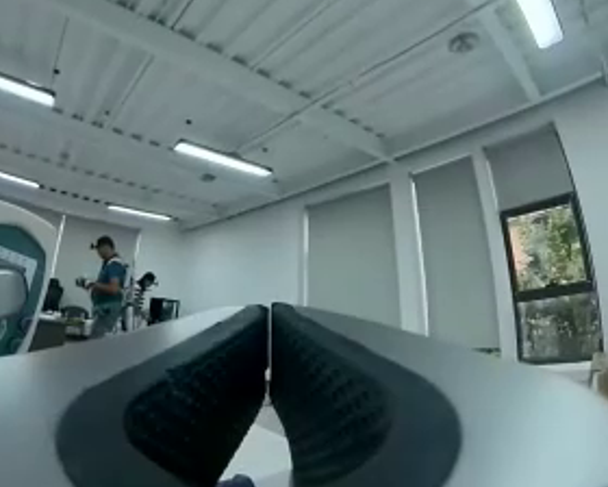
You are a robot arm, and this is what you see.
Q: i need the depth for the point at (79, 122)
[feet]
A: Around 11.0 feet
Q: Which is farther away in this picture, the point at (437, 122) or the point at (459, 25)?
A: The point at (437, 122)
Q: How far do you reckon the point at (450, 327) is from the point at (413, 138), in feet?
A: Around 7.5 feet
Q: Give me the depth of the point at (111, 129). [feet]
A: Around 11.9 feet
Q: Determine whether the point at (413, 138) is located at a distance greater than 9.5 feet from the camera.
A: Yes
Q: Is the point at (450, 327) in front of the point at (283, 255), as seen from the camera?
A: Yes
